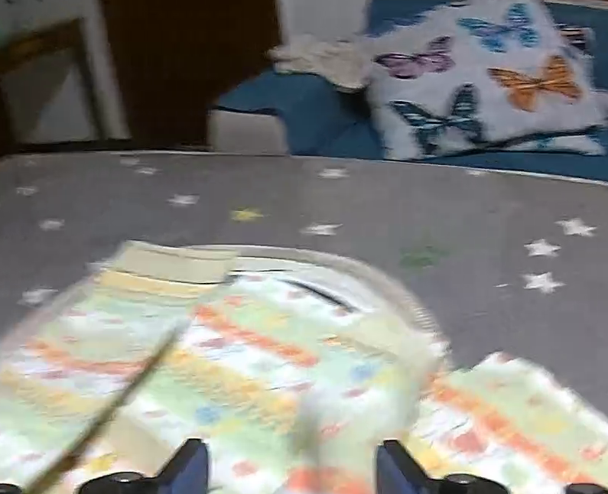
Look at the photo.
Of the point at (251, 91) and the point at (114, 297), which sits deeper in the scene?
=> The point at (251, 91).
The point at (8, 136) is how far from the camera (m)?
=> Around 2.88 meters.
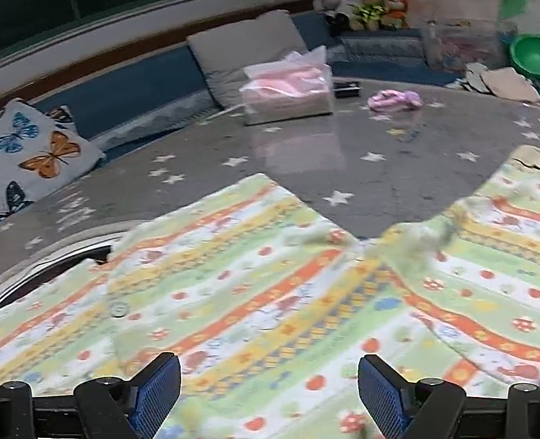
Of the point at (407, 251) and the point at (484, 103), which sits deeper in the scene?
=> The point at (484, 103).
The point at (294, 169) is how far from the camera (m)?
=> Around 0.44 meters.
